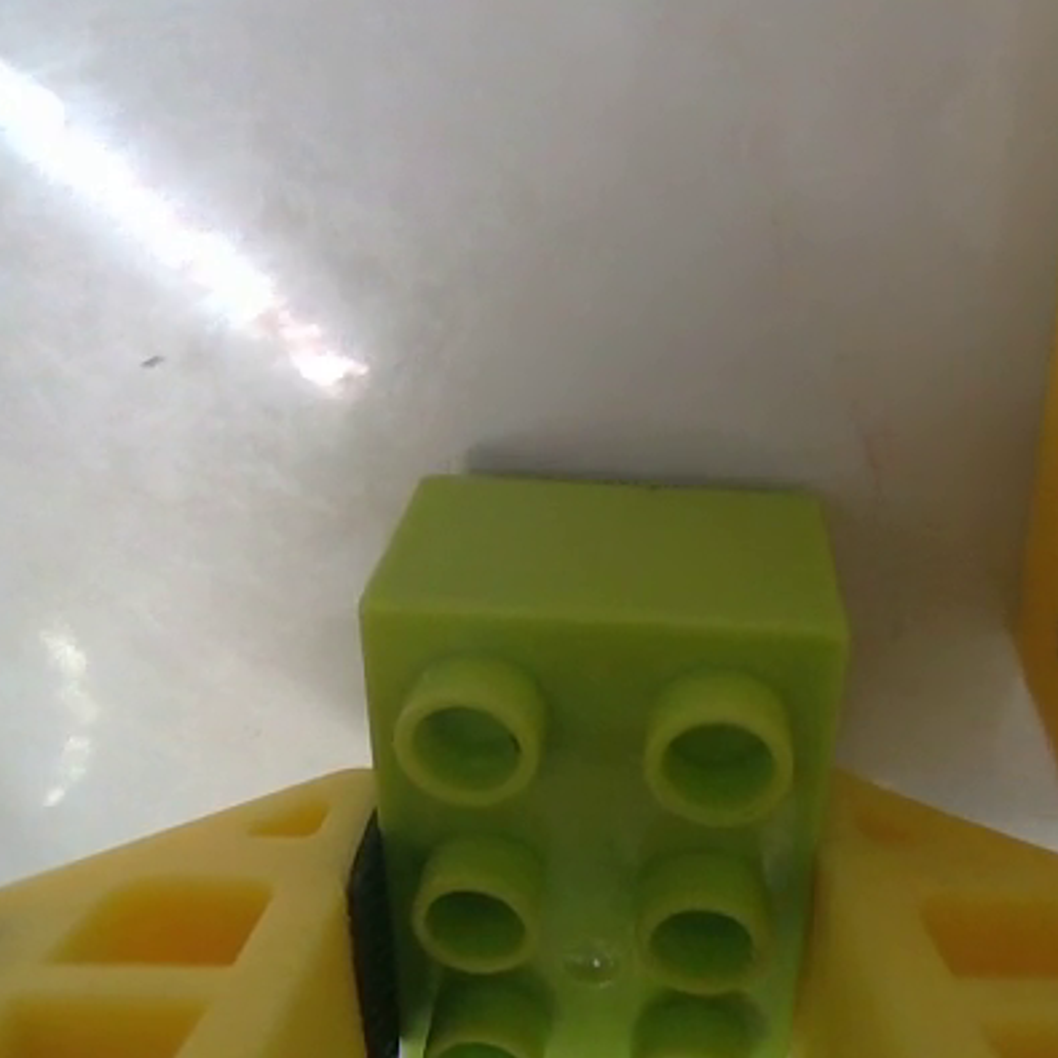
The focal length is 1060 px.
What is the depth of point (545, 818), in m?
0.08
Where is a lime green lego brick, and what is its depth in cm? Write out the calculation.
Pixel: (598, 903)
Endpoints: (379, 780), (826, 780)
Apparent size = 826 - 379 = 447 px
Actual size: about 3.2 cm
Distance = focal length * actual size / apparent size = 1060 * 3.2 / 447 = 7.6 cm
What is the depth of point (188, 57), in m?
0.08
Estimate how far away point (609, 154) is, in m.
0.08
